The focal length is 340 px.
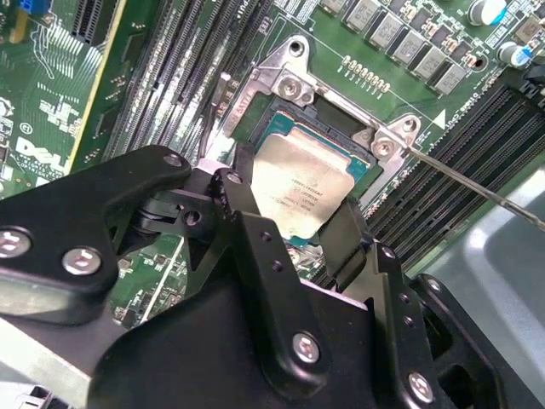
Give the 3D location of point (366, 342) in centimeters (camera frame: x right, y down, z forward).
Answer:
(2.3, 3.3, 8.1)

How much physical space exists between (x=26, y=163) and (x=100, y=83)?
82mm

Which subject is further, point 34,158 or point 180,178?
point 34,158

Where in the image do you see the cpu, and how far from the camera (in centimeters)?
(299,182), 14.5 centimeters

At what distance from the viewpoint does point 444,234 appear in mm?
169

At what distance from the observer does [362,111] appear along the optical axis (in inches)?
5.36

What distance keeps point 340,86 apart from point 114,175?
91 millimetres

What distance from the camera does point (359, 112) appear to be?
0.135 metres

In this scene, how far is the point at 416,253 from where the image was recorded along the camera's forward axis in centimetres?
17.5

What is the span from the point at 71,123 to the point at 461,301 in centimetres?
19.2

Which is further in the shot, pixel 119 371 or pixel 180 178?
pixel 180 178

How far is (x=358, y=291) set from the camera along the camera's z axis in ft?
0.355

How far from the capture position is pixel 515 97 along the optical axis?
131 millimetres

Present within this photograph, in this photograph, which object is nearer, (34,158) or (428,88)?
(428,88)

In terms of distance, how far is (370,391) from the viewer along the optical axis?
2.70 inches

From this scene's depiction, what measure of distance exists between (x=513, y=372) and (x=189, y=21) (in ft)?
0.488

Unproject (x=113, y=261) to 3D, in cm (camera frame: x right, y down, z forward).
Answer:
(-3.0, 1.1, 6.3)

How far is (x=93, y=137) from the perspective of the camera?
12.3 cm
